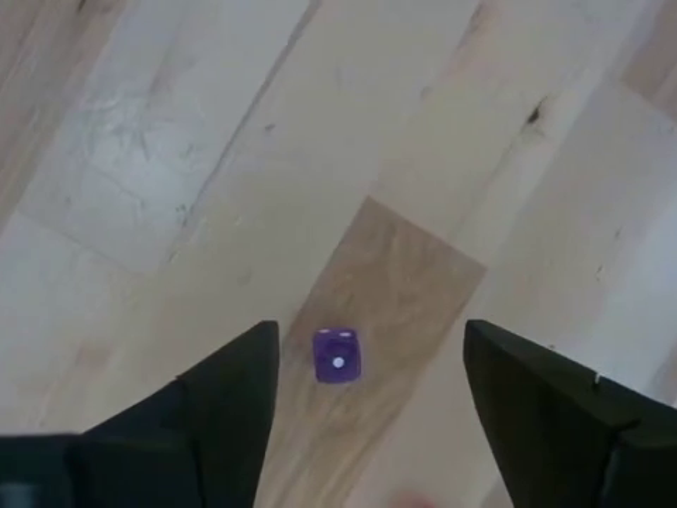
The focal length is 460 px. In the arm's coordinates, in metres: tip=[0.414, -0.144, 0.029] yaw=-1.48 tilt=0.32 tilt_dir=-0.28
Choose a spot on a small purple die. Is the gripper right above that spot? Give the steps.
Small purple die: at (337, 352)
Where the gripper would land: (355, 313)
Gap right in the picture ≈ -0.007 m
Gap up in the picture ≈ -0.009 m
Picture right, in the arm's axes = (cos(yaw), sin(yaw)) = (cos(-1.48), sin(-1.48)) = (0.091, -0.996)
Picture up, in the arm's axes = (-sin(yaw), cos(yaw)) = (0.996, 0.091)
Move = gap right × picture right + gap up × picture up = -0.007 × (0.091, -0.996) + (-0.009) × (0.996, 0.091) = (-0.010, 0.006) m
New position = tip + move = (0.414, -0.144) + (-0.010, 0.006) = (0.404, -0.138) m
Length of the move = √((-0.010)² + 0.006²) = 0.012 m
Lined up (within 0.02 m)? 0.012 < 0.02, so yes
